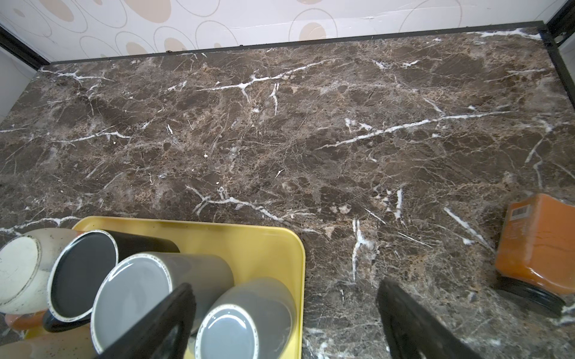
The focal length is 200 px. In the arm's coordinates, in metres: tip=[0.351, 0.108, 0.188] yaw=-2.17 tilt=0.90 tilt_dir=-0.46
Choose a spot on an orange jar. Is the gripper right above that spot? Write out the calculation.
Orange jar: at (524, 266)
Where the gripper would land: (310, 280)
Gap right in the picture ≈ 0.207 m
Gap up in the picture ≈ 0.012 m
Picture right, in the arm's axes = (cos(yaw), sin(yaw)) = (cos(-2.17), sin(-2.17)) = (-0.564, -0.826)
Picture up, in the arm's axes = (-sin(yaw), cos(yaw)) = (0.826, -0.564)
Move = gap right × picture right + gap up × picture up = 0.207 × (-0.564, -0.826) + 0.012 × (0.826, -0.564) = (-0.107, -0.178) m
Target = tip + move = (0.351, 0.108) + (-0.107, -0.178) = (0.244, -0.070) m
Distance to move = √((-0.107)² + (-0.178)²) = 0.208 m
Lined up (within 0.02 m)? 0.208 ≥ 0.02, so no
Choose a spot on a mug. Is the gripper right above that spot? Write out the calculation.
Mug: at (146, 275)
Where the gripper would land: (310, 280)
Gap right in the picture ≈ -0.132 m
Gap up in the picture ≈ 0.007 m
Picture right, in the arm's axes = (cos(yaw), sin(yaw)) = (cos(-2.17), sin(-2.17)) = (-0.564, -0.826)
Picture up, in the arm's axes = (-sin(yaw), cos(yaw)) = (0.826, -0.564)
Move = gap right × picture right + gap up × picture up = -0.132 × (-0.564, -0.826) + 0.007 × (0.826, -0.564) = (0.080, 0.105) m
Target = tip + move = (0.351, 0.108) + (0.080, 0.105) = (0.431, 0.213) m
Distance to move = √(0.080² + 0.105²) = 0.132 m
Lined up (within 0.02 m)? 0.132 ≥ 0.02, so no
